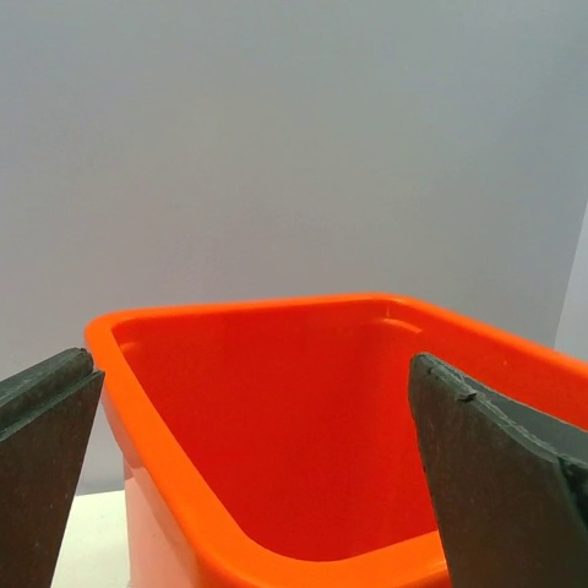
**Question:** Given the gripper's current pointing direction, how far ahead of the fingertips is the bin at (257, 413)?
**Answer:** 13 cm

